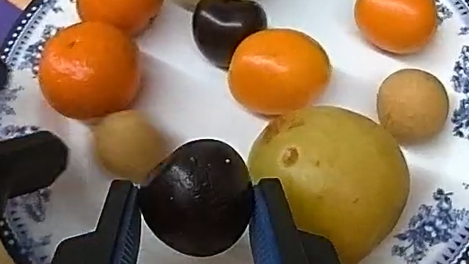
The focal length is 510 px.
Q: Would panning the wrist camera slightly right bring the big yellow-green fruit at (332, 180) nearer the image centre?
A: Yes
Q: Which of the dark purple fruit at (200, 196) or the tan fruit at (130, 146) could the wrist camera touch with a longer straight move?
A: The tan fruit
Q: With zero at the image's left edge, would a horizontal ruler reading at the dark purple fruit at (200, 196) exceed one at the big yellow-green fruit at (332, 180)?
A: No
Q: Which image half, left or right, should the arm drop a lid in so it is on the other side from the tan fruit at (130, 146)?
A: Right
